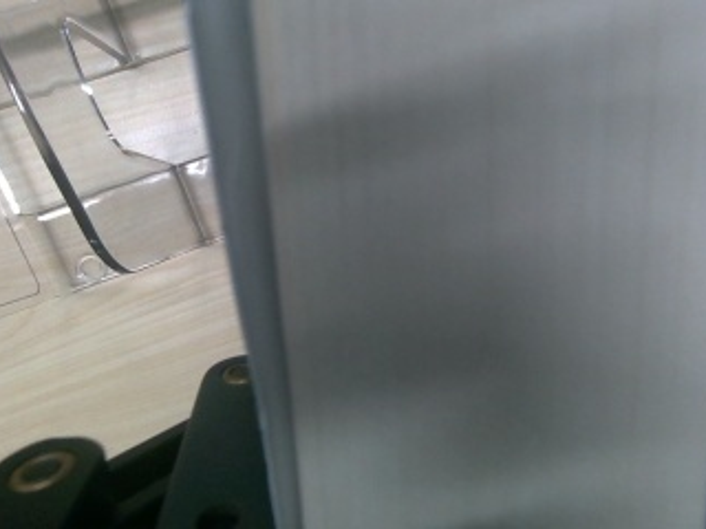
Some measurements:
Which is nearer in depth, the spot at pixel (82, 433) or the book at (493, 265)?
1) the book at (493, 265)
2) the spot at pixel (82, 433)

1

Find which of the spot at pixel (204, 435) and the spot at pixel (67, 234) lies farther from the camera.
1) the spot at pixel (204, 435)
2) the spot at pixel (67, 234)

2

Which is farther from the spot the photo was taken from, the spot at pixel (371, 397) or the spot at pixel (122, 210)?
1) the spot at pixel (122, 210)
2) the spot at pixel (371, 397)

1

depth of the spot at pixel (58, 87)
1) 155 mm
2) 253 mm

2

